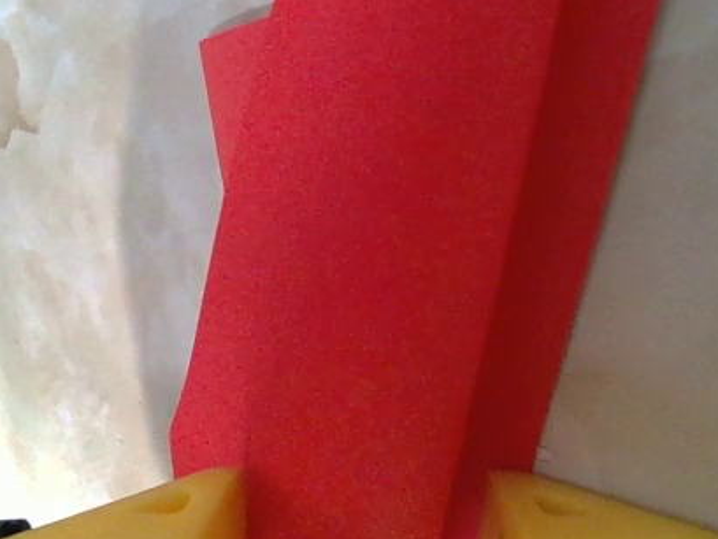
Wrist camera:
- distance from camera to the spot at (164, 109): 127 millimetres
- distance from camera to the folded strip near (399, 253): 83 millimetres
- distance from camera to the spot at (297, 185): 91 millimetres
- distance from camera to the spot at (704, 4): 60 millimetres
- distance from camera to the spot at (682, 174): 65 millimetres
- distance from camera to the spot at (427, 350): 84 millimetres
